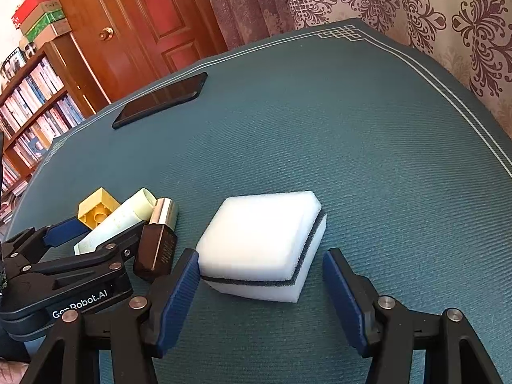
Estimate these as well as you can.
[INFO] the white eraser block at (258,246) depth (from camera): 10.5 centimetres
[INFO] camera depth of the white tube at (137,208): 17.0 centimetres
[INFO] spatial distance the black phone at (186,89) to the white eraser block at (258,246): 29.3 centimetres
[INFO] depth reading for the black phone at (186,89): 32.4 centimetres
